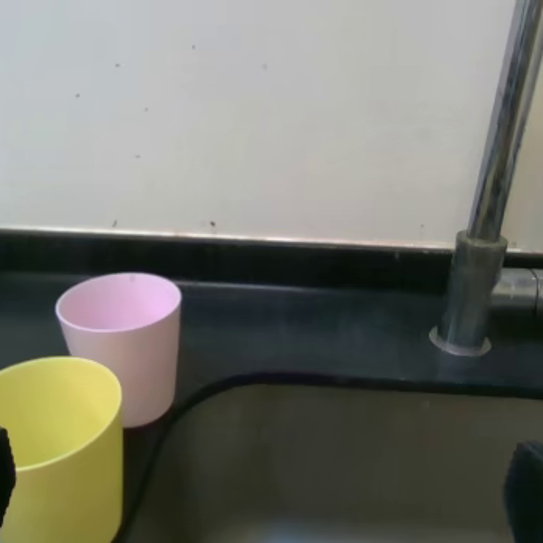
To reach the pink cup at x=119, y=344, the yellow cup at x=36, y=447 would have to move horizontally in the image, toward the right.
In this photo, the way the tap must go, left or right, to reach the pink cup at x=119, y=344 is left.
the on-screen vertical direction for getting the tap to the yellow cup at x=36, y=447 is down
